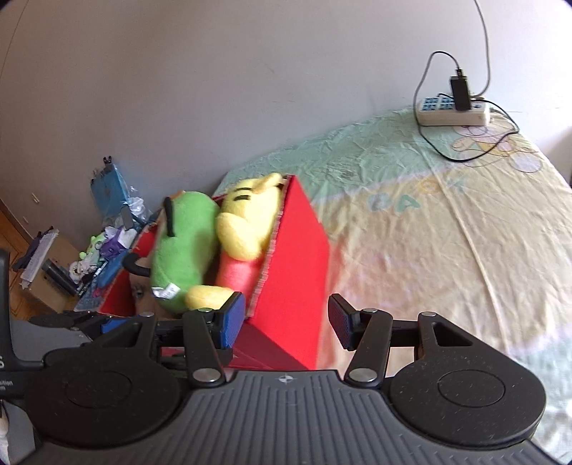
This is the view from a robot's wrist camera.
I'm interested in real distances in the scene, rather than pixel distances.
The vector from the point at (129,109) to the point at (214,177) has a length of 385 millimeters.
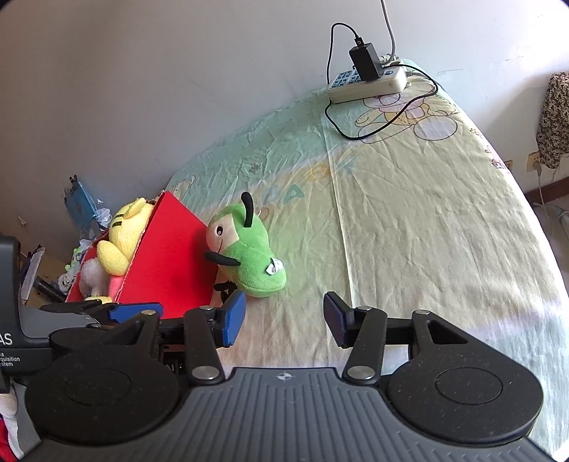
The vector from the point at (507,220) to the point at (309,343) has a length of 228 millimeters.
